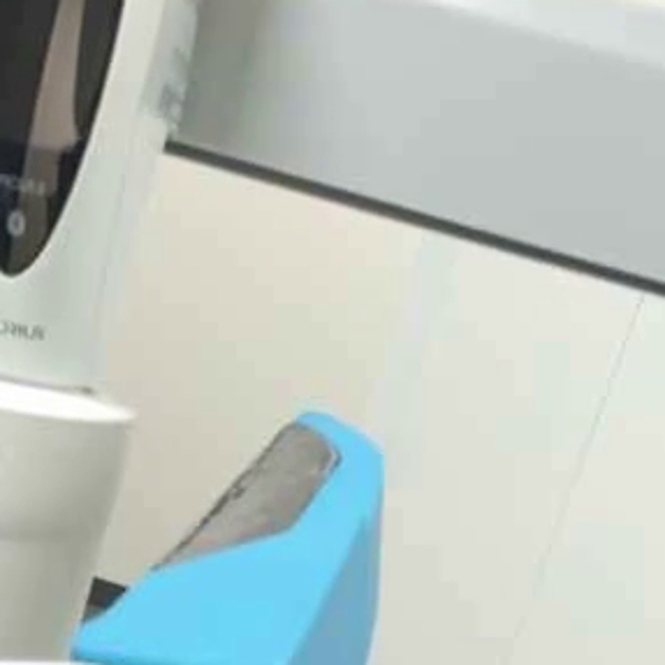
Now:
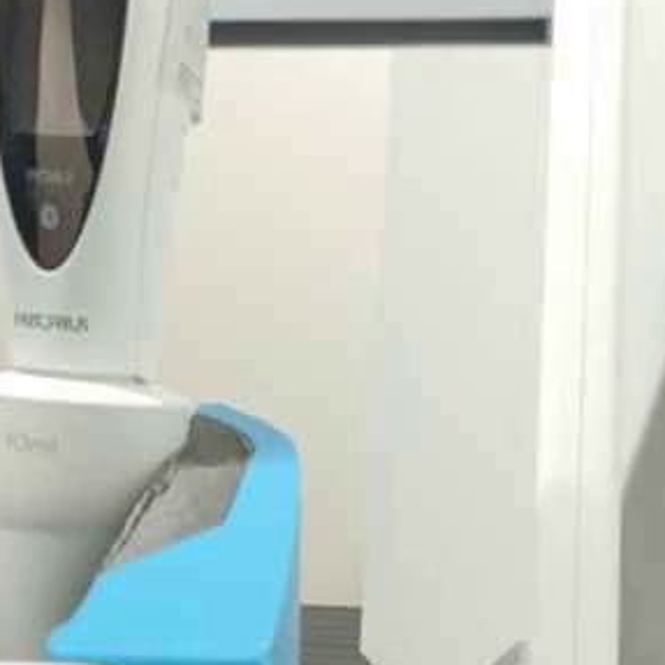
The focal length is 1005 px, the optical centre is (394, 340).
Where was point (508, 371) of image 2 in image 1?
[524, 567]
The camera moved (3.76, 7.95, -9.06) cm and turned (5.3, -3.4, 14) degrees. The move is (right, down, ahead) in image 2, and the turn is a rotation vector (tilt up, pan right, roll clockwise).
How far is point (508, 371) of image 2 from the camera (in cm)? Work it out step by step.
In image 1: (524, 567)
Lens distortion: small
With the camera's turn undone = (524, 567) rotated by (-5.3, 3.4, -14) degrees = (653, 622)
Disparity in y = 622 - 371 = 251 px
Pixels from centre = 622 - 340 = 282 px
Depth = (focal length · move down - pixels from centre · move ahead) / disparity = (1005 · 7.95 - 282 · (-9.06)) / 251 = (7989.75 - (-2554.92)) / 251 = 10544.67 / 251 = 42.0 cm
